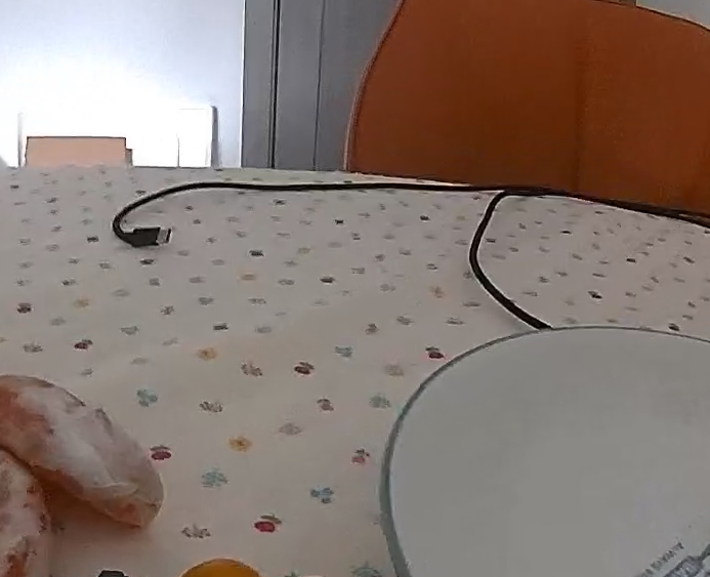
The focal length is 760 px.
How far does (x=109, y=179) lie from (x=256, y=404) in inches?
11.13

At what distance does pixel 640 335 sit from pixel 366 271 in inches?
6.13

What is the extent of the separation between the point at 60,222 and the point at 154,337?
6.09 inches

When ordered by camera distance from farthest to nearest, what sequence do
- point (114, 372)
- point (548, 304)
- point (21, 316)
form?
point (548, 304), point (21, 316), point (114, 372)

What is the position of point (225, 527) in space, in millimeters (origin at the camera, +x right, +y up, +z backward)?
(-35, -66, -202)

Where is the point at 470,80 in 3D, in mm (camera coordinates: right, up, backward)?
(113, 197, -703)

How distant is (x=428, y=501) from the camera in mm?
174

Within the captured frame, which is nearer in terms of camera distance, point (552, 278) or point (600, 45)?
point (552, 278)

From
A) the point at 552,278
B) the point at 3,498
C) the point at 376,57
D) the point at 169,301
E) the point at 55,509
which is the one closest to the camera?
the point at 3,498

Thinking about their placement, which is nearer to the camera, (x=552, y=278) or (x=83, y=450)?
(x=83, y=450)

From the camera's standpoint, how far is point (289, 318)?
1.037ft

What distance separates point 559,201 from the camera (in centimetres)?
53.2

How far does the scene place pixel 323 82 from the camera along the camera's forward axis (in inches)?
65.61

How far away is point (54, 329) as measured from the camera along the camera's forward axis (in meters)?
0.294

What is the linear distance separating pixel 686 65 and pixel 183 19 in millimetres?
1177

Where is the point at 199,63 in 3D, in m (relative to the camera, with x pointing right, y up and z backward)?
(-0.329, 0.511, -1.639)

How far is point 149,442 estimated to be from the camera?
0.232 metres

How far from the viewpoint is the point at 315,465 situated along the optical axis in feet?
0.762

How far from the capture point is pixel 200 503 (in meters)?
0.209

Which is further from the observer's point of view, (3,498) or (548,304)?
(548,304)

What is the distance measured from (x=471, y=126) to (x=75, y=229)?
0.419 metres

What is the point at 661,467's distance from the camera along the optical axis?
0.761 ft

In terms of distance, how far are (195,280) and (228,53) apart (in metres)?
1.404
